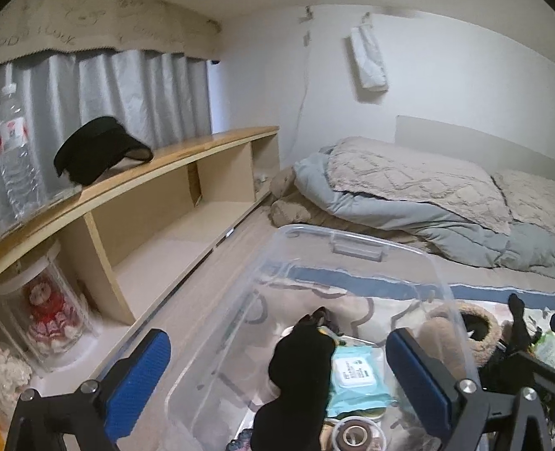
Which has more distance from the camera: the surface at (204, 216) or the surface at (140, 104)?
surface at (204, 216)
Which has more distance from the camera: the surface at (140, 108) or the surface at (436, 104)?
surface at (436, 104)
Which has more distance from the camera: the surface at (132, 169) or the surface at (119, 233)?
surface at (119, 233)
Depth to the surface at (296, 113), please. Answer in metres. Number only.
1.163
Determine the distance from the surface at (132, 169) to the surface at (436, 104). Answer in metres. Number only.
1.212
